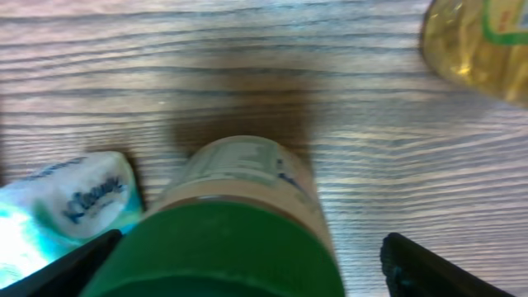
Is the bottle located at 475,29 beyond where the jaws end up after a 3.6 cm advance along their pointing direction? No
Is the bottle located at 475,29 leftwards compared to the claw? No
